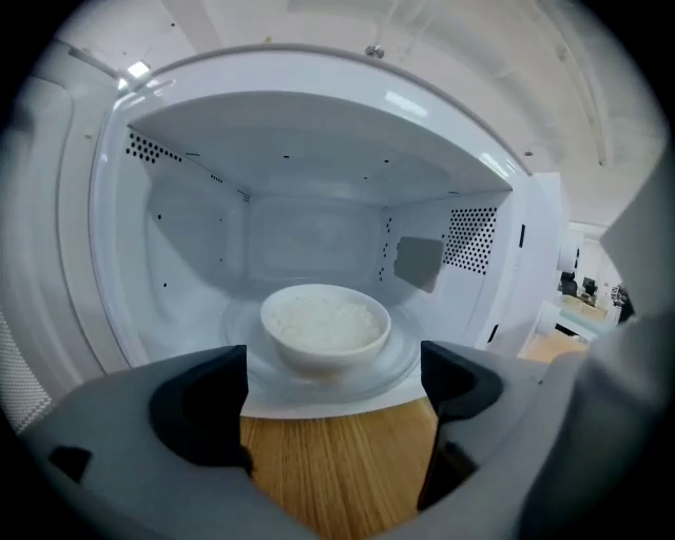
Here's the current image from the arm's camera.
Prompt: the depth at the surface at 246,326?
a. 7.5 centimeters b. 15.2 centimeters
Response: b.

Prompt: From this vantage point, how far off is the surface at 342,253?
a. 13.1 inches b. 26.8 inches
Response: a.

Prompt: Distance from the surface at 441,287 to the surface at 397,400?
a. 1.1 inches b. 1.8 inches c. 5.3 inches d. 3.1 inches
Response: c.

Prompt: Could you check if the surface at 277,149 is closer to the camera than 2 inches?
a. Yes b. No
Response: b.

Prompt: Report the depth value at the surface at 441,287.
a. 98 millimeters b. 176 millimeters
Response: b.

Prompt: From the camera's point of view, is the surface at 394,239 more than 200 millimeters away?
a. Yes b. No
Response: a.

